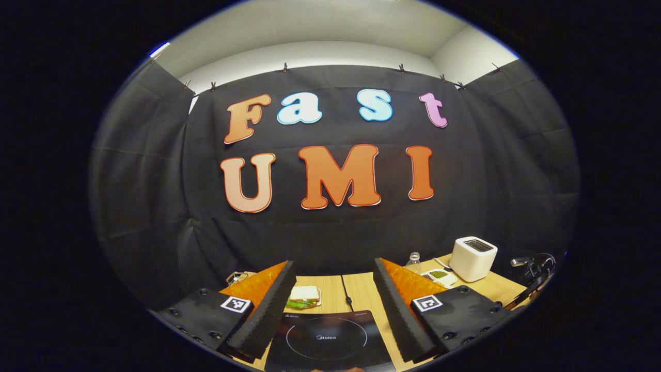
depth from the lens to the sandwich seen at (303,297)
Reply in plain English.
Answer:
From where the picture was taken, the sandwich seen at (303,297) is about 40.7 cm away.
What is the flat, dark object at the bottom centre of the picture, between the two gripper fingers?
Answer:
It is an electric cooktop with a circle marked on its surface.
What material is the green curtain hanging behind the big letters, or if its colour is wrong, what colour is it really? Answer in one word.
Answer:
Black
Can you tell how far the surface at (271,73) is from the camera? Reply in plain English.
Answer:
The depth at the surface at (271,73) is 75.9 cm.
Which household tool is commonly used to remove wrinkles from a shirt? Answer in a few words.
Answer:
A clothes iron
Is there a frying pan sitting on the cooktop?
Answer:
No, there is nothing sitting on the cooktop.
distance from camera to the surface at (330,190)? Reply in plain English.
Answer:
From where the picture was taken, the surface at (330,190) is about 69.9 cm away.
